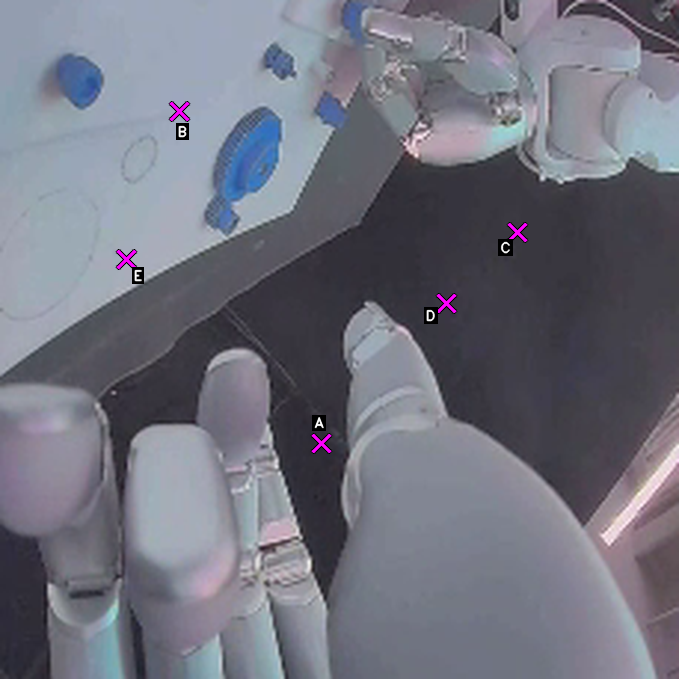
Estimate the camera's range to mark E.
approximately 23.8 cm
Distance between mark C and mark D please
approximately 24.3 cm
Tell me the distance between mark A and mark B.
approximately 74.8 cm
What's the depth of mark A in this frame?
approximately 88.5 cm
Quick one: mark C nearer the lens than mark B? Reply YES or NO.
NO
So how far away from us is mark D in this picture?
approximately 104.0 cm
